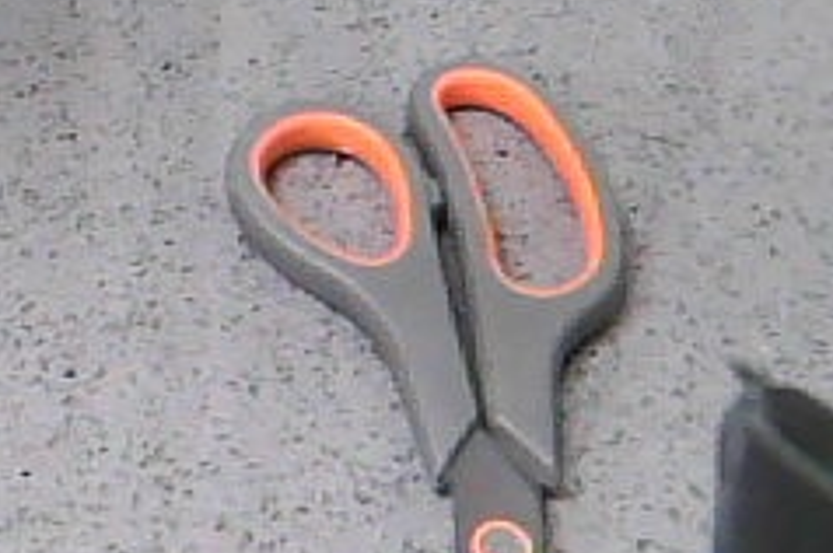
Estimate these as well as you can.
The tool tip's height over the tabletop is 16.4 cm.
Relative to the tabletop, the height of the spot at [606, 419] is 0.0 cm.
